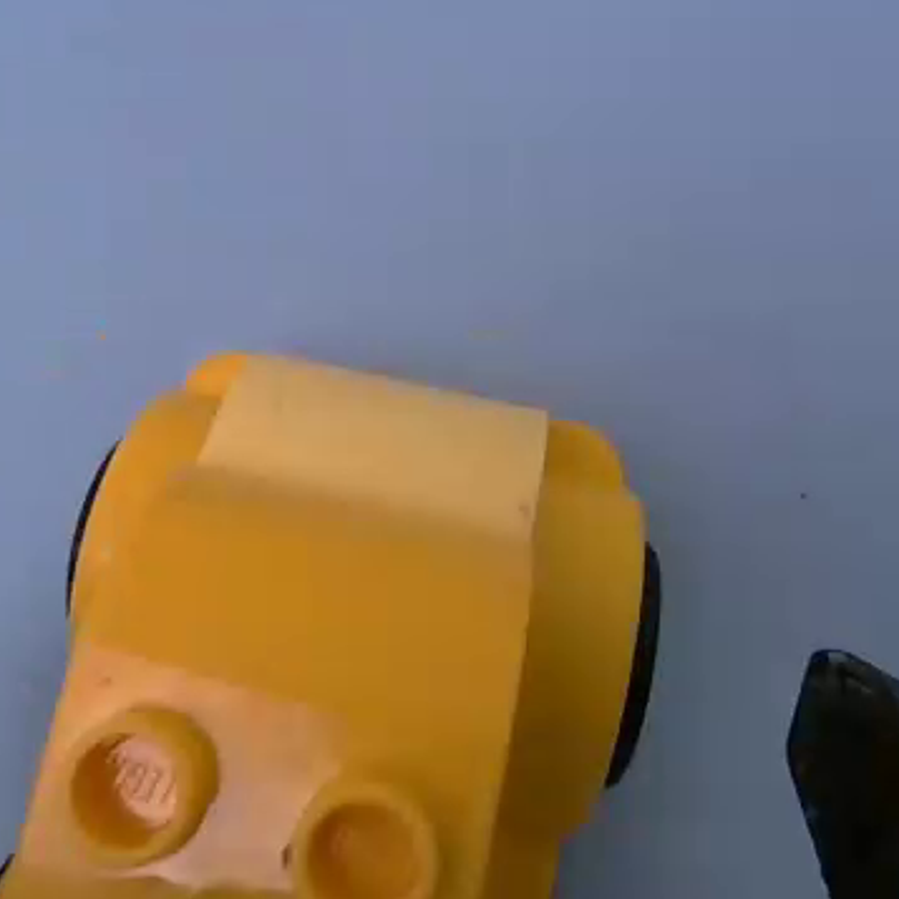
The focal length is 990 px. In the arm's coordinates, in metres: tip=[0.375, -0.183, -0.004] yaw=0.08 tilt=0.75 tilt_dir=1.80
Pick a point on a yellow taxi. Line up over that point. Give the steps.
Yellow taxi: at (333, 595)
Spot straight below the gripper: (317, 713)
Offset right in the image ≈ 0.005 m
Offset up in the image ≈ 0.010 m
Image right, in the arm's axes = (cos(yaw), sin(yaw)) = (cos(0.08), sin(0.08)) = (0.997, 0.080)
Image up, in the arm's axes = (-sin(yaw), cos(yaw)) = (-0.080, 0.997)
Move = offset right × image right + offset up × image up = 0.005 × (0.997, 0.080) + 0.010 × (-0.080, 0.997) = (0.004, 0.010) m
New position = tip + move = (0.375, -0.183) + (0.004, 0.010) = (0.379, -0.173) m
Length of the move = √(0.004² + 0.010²) = 0.011 m
Already lined up (within 0.02 m)? 0.011 < 0.02, so yes
